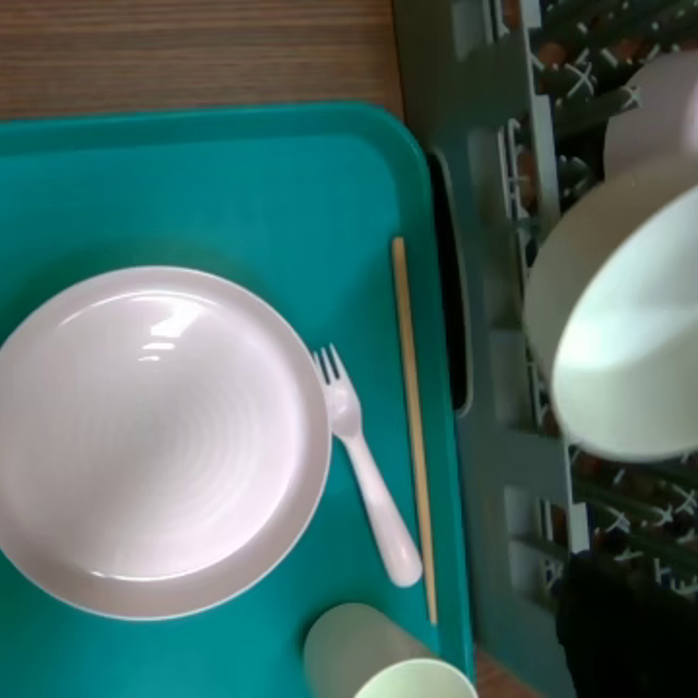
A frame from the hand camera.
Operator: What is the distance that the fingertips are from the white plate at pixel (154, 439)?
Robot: 0.256 m
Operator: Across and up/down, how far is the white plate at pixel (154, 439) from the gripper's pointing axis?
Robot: 0.058 m left / 0.123 m down
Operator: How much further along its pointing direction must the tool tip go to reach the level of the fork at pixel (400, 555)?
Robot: 0.215 m
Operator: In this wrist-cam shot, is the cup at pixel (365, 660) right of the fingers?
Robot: Yes
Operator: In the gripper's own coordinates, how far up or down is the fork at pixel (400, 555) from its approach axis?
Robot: 0.205 m down
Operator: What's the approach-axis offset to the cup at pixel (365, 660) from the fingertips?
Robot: 0.140 m
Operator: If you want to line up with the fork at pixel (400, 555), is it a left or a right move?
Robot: Right
